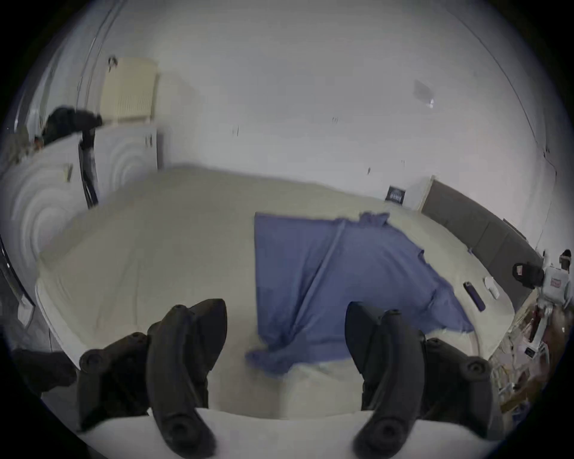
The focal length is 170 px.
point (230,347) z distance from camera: 0.212 m
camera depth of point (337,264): 0.422 m
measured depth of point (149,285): 0.254 m
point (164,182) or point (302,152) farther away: point (302,152)
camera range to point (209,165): 1.106 m
